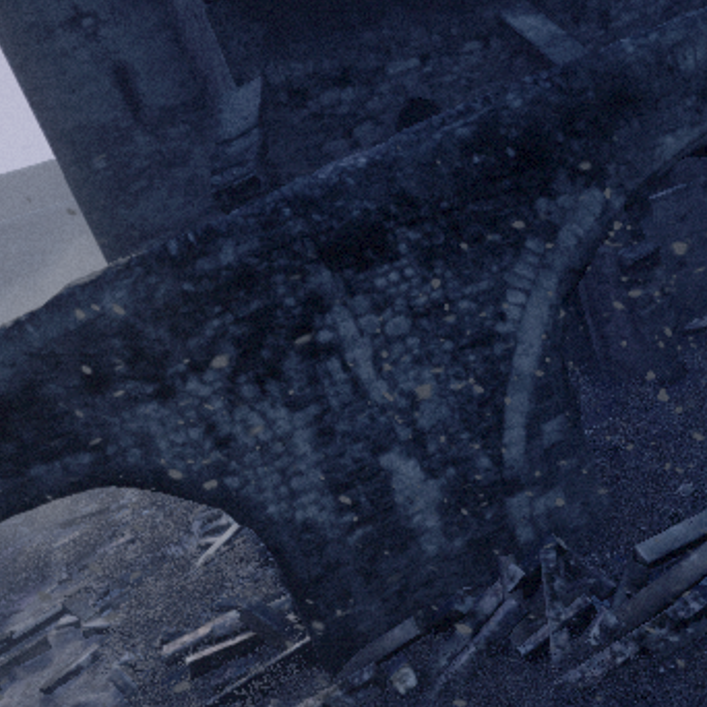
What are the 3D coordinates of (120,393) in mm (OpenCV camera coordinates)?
(-1748, 327, 5449)

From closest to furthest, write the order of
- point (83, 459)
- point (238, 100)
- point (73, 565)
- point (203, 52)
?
point (83, 459) → point (238, 100) → point (203, 52) → point (73, 565)

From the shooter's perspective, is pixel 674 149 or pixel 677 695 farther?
pixel 674 149

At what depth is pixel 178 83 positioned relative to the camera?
37.1ft

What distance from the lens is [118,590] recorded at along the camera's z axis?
10.8 meters

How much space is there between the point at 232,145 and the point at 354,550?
537 centimetres

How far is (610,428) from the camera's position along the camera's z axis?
341 inches

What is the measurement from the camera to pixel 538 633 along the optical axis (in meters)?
5.49

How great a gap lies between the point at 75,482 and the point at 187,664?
2.64 meters

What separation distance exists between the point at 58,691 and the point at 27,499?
14.8ft

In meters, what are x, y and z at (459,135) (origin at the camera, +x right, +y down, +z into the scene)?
(0.97, -1.91, 5.84)

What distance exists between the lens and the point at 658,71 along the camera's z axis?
6125 mm

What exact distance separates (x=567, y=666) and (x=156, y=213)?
30.2 ft

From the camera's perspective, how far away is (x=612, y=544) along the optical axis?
243 inches

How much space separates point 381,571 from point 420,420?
146cm

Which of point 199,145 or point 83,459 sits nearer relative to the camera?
point 83,459

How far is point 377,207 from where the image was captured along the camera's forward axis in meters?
5.73

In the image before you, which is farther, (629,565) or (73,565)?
(73,565)

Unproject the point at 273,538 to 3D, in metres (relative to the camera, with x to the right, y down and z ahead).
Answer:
(-0.65, 1.61, 5.81)

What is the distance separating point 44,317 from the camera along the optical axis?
211 inches

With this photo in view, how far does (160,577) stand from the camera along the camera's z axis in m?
10.4

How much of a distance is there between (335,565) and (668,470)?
12.5 ft

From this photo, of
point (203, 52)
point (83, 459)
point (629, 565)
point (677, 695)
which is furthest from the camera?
point (203, 52)
